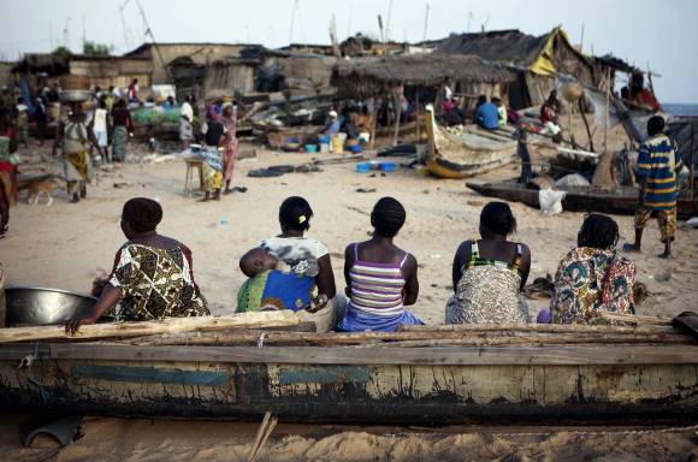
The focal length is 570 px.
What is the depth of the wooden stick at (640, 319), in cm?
311.5
